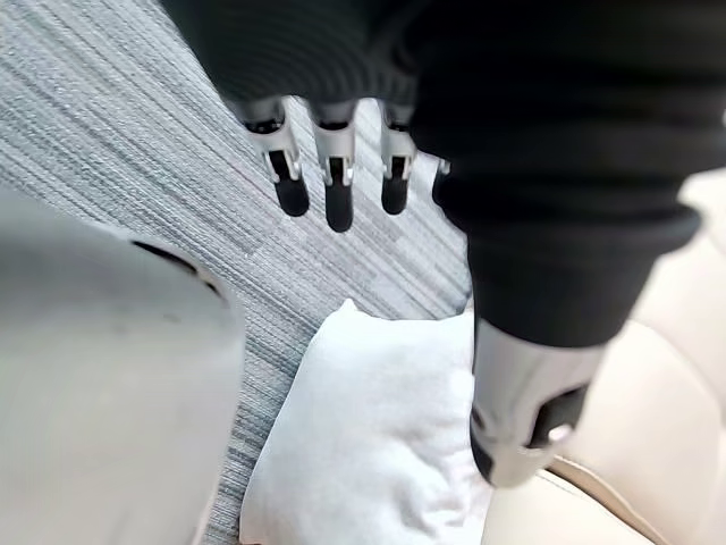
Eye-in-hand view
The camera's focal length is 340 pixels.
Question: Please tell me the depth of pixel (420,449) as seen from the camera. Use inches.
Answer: 14.0in

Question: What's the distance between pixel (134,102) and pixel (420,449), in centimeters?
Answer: 60.8cm

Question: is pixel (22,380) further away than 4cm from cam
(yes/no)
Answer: Yes

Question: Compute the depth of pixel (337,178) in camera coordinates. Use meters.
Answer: 0.163m

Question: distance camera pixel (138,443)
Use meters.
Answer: 0.098m

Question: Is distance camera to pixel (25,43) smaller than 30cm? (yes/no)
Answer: No

